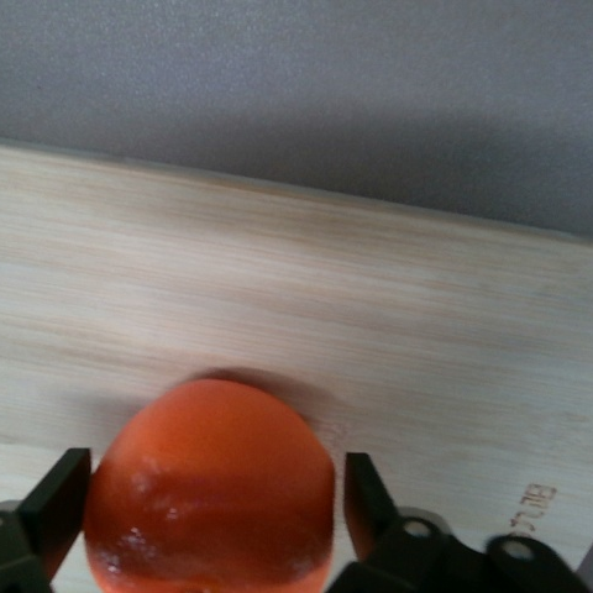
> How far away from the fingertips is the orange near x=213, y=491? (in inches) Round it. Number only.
2
